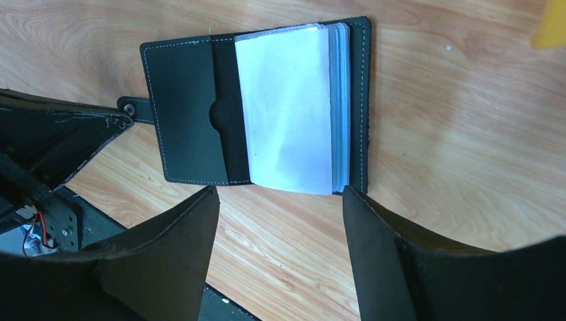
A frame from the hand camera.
How far to the side of the end effector does the card holder at (189,63) lie? No need to be exact.
=> I'd say 56 mm left.
how much further forward from the jaw tips to the card holder at (189,63)
No need to be exact.
=> I'd say 91 mm.
